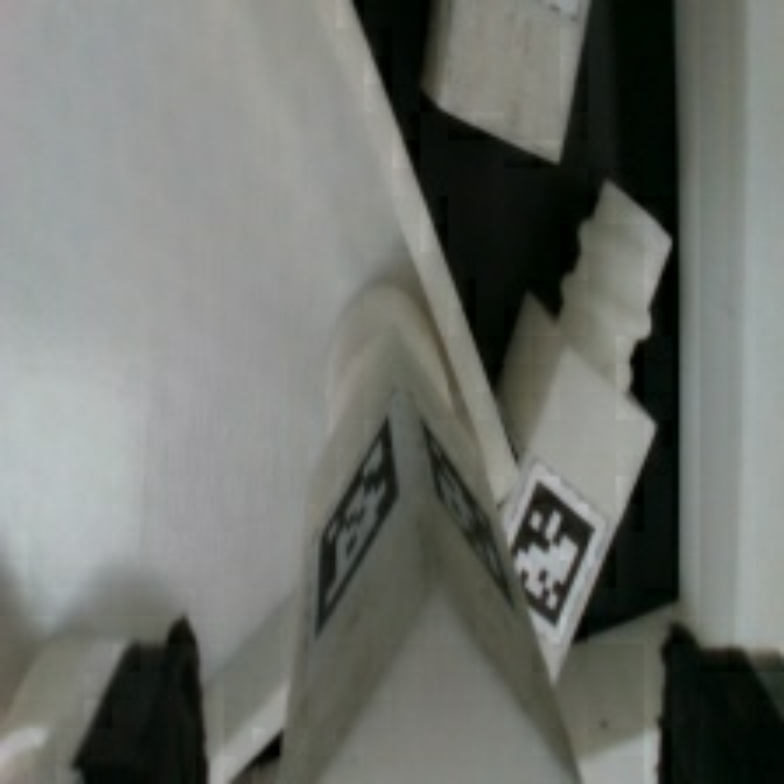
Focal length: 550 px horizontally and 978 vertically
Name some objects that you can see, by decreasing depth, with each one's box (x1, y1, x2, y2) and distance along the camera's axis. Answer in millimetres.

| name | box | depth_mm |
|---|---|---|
| white flat panel | [0, 0, 406, 710] | 150 |
| white block with marker | [500, 186, 672, 679] | 146 |
| white ridged plastic part | [560, 182, 672, 392] | 146 |
| white rectangular block | [424, 0, 588, 161] | 125 |

